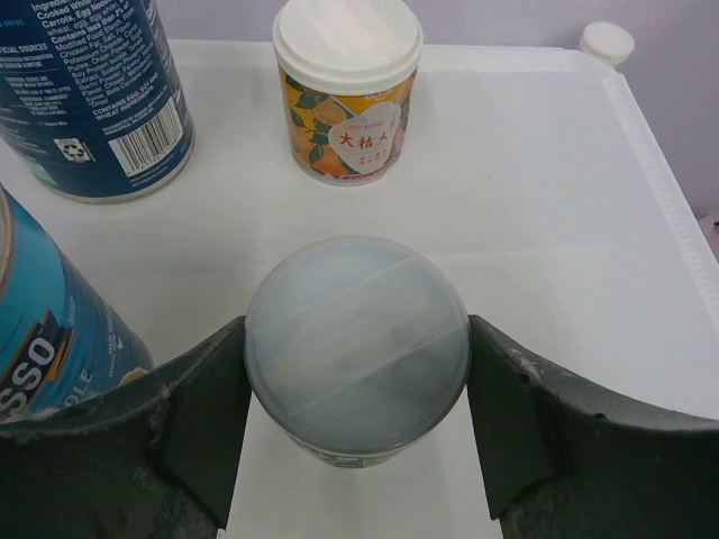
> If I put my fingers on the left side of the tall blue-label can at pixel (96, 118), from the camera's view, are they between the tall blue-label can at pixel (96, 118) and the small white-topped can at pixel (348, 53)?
no
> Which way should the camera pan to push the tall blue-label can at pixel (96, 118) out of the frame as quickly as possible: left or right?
right
